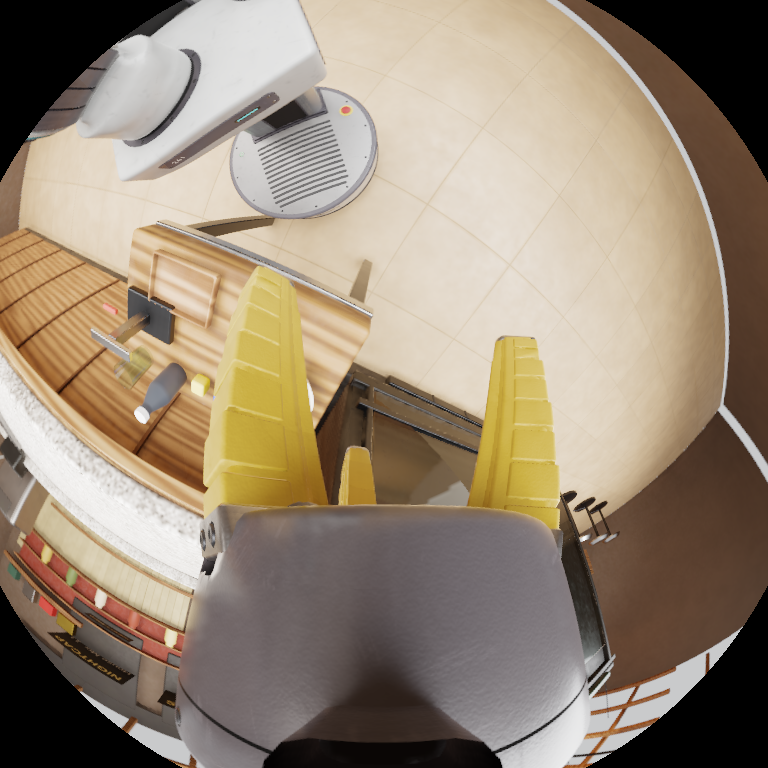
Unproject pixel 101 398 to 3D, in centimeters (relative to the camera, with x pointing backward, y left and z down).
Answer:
(-57.2, 107.5, 5.5)

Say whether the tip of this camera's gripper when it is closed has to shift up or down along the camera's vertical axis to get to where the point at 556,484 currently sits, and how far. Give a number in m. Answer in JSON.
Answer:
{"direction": "down", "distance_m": 0.033}

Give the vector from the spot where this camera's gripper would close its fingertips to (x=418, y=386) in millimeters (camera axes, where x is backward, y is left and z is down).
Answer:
(-1416, -207, 21)

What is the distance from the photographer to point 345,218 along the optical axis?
99.6 cm

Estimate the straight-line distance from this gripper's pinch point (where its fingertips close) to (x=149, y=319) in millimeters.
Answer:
605

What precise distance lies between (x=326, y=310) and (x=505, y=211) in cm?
107.5

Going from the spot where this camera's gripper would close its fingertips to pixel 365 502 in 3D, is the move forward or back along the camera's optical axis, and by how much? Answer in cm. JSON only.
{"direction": "back", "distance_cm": 2.3}

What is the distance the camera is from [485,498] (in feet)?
0.20

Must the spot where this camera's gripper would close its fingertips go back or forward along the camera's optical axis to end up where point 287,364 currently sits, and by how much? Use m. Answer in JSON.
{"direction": "back", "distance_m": 0.066}

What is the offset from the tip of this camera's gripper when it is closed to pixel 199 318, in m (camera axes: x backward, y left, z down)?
(-0.301, 0.382, -0.130)

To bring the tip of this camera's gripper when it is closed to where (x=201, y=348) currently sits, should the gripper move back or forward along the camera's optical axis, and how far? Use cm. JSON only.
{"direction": "forward", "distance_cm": 35.0}

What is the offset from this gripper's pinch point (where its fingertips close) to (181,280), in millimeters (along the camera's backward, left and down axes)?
(-249, 405, -201)

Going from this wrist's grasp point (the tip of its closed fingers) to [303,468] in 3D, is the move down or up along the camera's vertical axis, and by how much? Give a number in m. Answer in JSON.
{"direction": "down", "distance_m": 0.025}

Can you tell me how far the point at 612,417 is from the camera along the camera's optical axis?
178.3 cm

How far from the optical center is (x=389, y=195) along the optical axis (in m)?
0.94

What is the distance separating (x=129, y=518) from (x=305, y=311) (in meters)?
0.77

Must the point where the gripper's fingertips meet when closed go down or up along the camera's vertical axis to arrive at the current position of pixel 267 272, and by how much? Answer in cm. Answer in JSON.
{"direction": "up", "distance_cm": 3.8}

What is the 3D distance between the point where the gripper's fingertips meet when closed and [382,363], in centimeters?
132.4

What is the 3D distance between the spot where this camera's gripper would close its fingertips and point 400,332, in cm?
123.8

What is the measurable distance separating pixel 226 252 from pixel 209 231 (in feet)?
0.93
